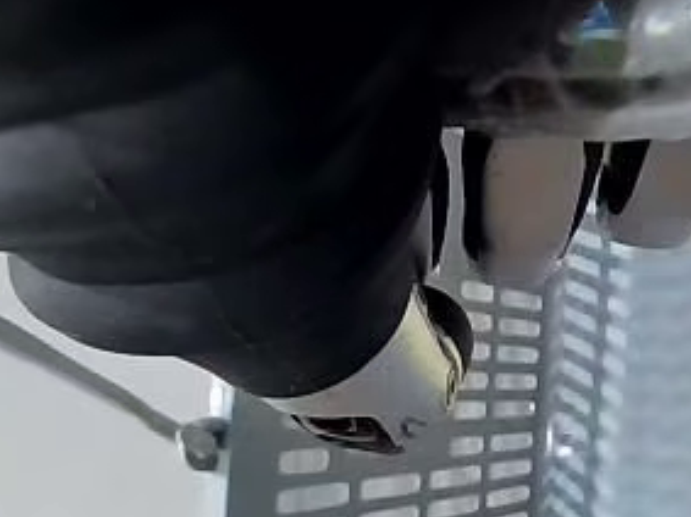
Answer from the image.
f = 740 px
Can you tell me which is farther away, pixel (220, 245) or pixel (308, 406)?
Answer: pixel (308, 406)
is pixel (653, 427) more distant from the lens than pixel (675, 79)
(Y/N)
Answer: Y
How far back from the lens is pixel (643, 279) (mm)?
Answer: 386 millimetres
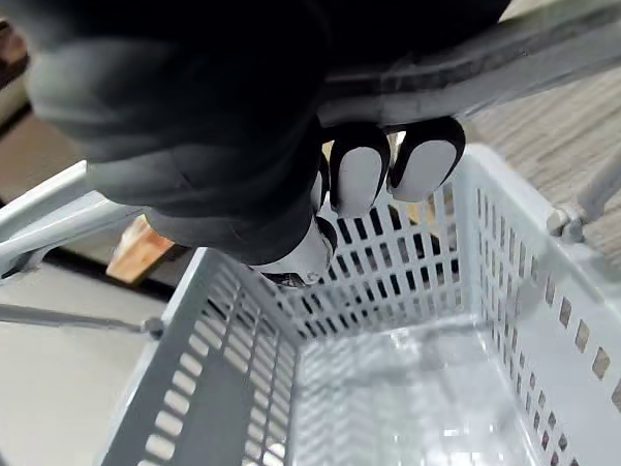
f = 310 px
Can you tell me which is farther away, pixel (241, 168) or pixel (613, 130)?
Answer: pixel (613, 130)
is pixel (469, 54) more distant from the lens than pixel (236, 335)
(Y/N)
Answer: N
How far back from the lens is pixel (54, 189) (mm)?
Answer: 95 millimetres
